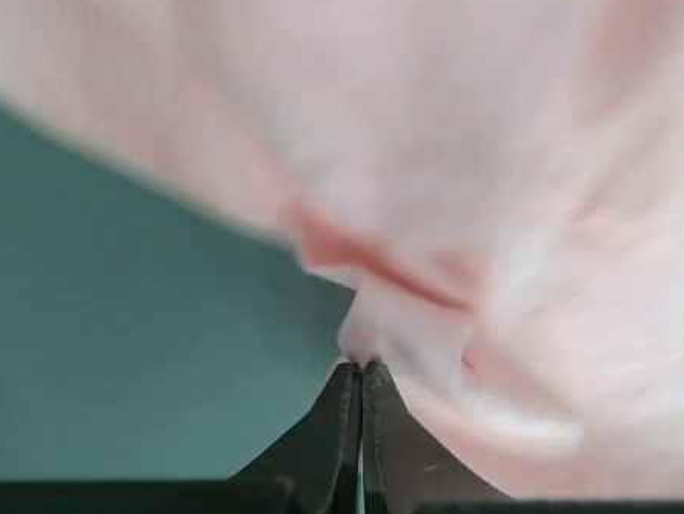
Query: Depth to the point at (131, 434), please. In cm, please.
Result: 18.7 centimeters
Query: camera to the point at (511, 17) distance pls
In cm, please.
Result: 13.6 centimeters
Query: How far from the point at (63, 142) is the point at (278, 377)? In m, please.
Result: 0.088 meters
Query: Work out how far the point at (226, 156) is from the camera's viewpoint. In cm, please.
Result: 15.6 centimeters
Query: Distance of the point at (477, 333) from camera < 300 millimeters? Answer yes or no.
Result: Yes
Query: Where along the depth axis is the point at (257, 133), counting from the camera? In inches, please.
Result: 6.0 inches
